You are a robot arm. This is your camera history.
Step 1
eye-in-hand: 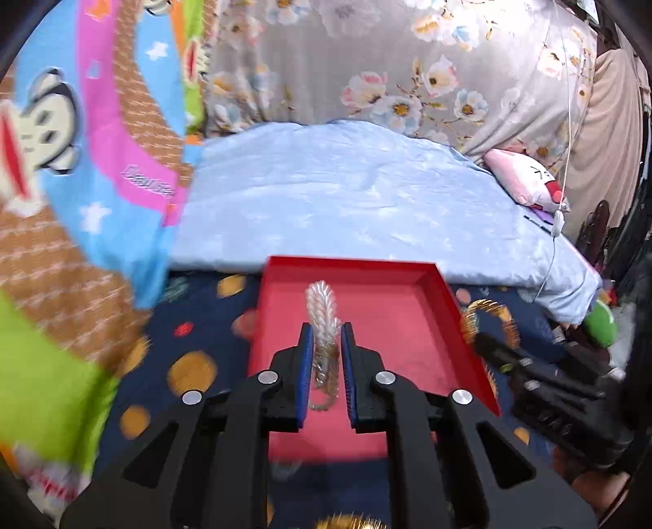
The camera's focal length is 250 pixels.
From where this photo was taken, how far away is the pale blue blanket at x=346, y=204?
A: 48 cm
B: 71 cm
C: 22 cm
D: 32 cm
A
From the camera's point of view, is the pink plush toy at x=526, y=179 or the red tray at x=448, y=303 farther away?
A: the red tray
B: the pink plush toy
B
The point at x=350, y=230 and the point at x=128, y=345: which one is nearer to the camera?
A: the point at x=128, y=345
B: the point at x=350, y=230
A
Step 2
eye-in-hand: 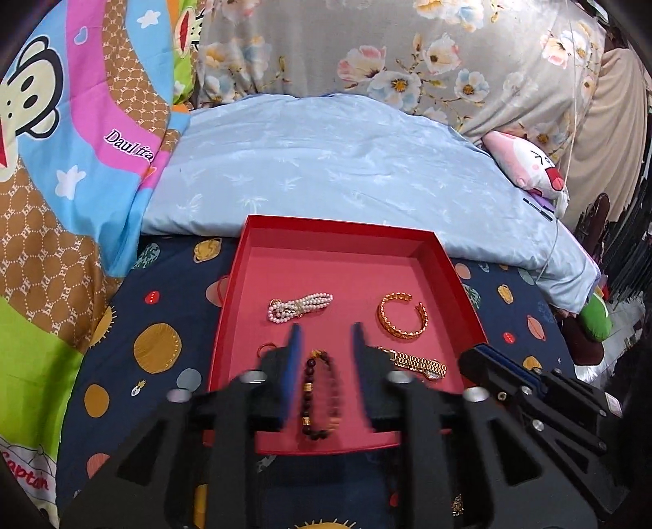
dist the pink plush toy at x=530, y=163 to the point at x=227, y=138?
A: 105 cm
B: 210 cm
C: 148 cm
A
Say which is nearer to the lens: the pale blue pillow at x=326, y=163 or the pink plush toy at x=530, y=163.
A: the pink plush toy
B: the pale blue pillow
B
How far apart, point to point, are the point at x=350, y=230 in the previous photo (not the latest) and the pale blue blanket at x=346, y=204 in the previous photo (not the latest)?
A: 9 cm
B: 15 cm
A
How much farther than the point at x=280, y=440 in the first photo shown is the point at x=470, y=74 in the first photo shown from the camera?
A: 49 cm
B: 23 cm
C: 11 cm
A
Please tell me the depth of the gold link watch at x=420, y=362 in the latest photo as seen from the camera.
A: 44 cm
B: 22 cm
B
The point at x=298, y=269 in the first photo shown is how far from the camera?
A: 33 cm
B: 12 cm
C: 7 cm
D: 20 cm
A
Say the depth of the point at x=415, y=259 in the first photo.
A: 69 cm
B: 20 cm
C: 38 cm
C
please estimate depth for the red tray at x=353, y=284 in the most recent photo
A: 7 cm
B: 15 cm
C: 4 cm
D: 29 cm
D
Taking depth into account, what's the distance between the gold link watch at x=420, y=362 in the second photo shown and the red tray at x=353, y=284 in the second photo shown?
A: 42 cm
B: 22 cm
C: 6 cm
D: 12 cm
D
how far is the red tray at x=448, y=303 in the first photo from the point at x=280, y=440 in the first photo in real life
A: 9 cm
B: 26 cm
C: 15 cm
B
